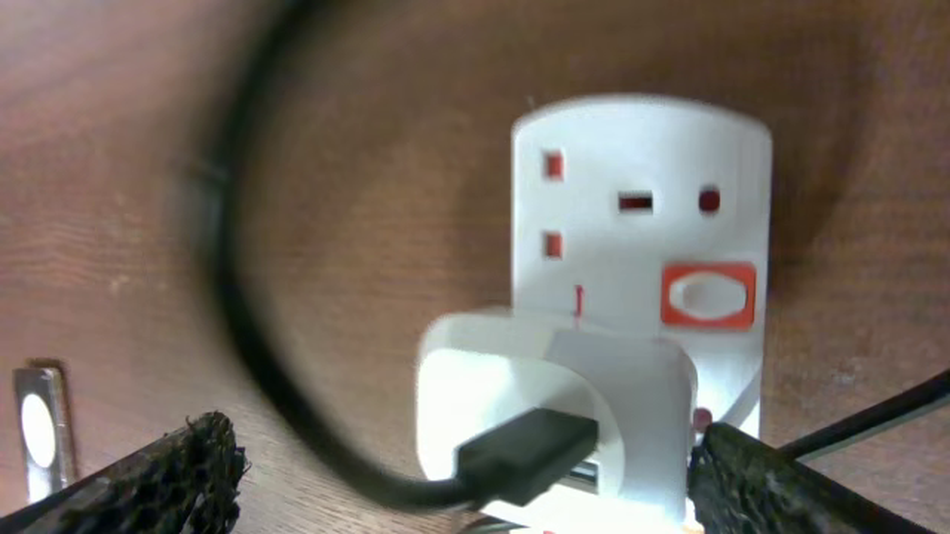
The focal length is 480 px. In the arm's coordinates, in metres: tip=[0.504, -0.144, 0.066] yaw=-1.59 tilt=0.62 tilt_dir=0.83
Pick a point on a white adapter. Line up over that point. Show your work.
White adapter: pixel (641, 169)
Where the gripper would land: (503, 417)
Error right in the image ≈ 0.024 m
Error up in the image ≈ 0.058 m
Image right, in the arm's axes = (cos(yaw), sin(yaw)) = (cos(-1.59), sin(-1.59)) = (-0.019, -1.000)
Image up, in the arm's axes = (-sin(yaw), cos(yaw)) = (1.000, -0.019)
Move = error right * image right + error up * image up = 0.024 * (-0.019, -1.000) + 0.058 * (1.000, -0.019) = (0.058, -0.025) m
Target = tip + move = (0.504, -0.144) + (0.058, -0.025) = (0.562, -0.169) m
Distance to move = sqrt(0.058^2 + (-0.025)^2) = 0.063 m
Lined up already (within 0.02 m)? 0.063 >= 0.02, so no
